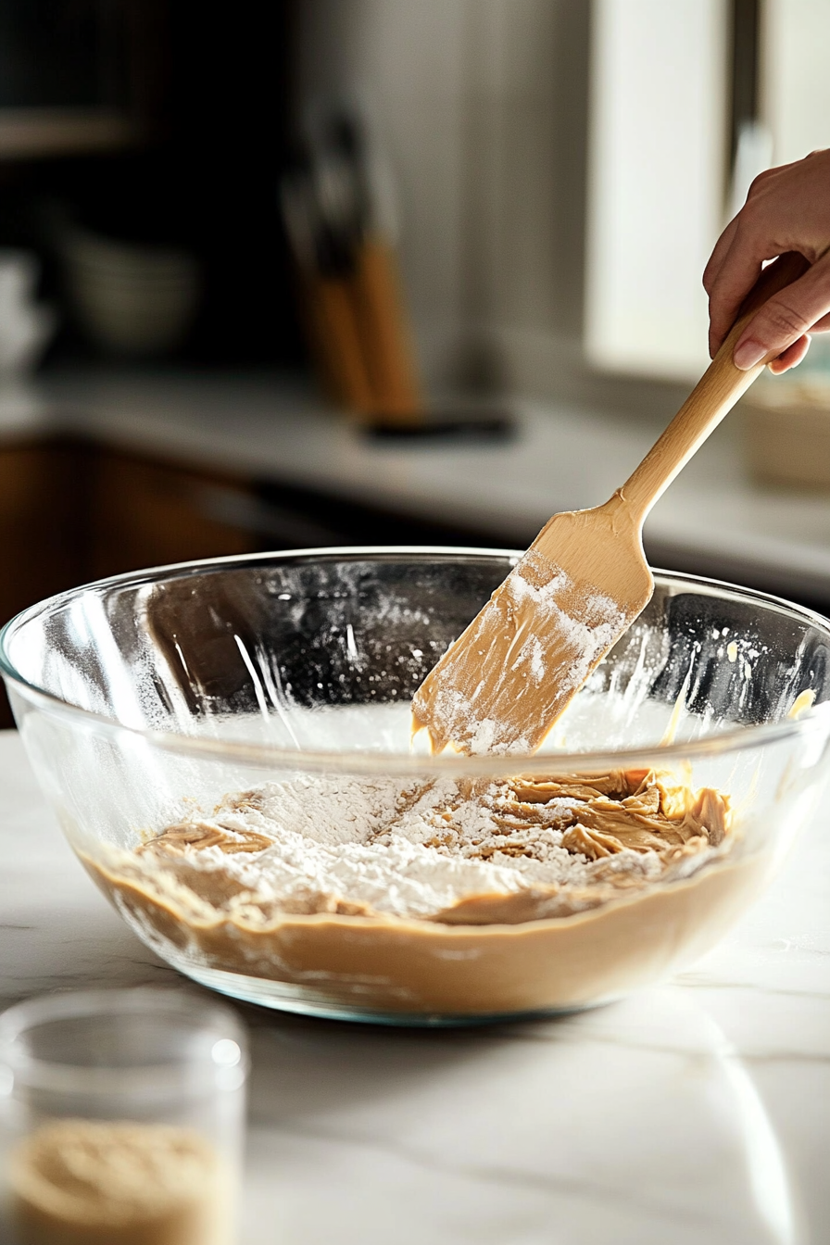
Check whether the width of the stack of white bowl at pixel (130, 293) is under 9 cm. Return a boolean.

False

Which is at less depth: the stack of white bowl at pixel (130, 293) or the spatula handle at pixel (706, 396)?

The spatula handle.

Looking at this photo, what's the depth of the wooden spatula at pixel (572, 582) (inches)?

37.0 in.

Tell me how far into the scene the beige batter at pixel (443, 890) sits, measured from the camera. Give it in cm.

75.6 cm.

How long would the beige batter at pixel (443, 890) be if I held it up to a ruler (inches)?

8.5 in.

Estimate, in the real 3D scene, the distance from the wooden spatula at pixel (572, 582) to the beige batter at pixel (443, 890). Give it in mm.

218 mm.

